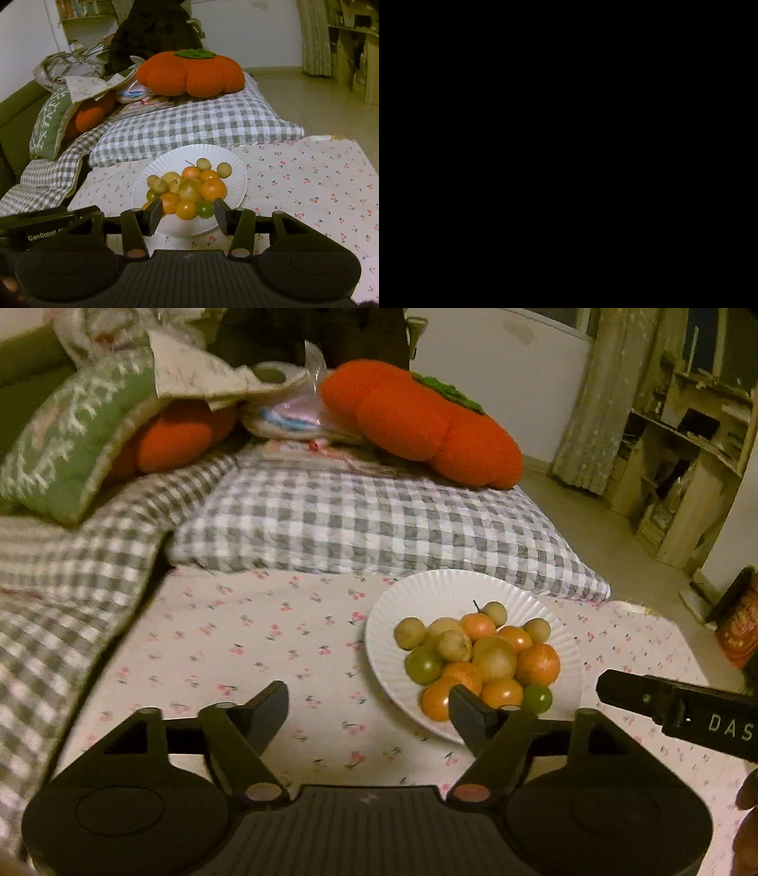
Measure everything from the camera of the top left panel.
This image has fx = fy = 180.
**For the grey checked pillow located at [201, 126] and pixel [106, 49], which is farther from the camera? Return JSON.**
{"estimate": "pixel [106, 49]"}

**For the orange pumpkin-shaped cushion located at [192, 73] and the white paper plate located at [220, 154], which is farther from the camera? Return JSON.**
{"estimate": "orange pumpkin-shaped cushion"}

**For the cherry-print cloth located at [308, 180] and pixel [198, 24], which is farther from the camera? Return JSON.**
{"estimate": "pixel [198, 24]"}

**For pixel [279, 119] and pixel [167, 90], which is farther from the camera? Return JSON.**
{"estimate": "pixel [167, 90]"}

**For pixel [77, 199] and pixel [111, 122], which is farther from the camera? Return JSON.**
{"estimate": "pixel [111, 122]"}

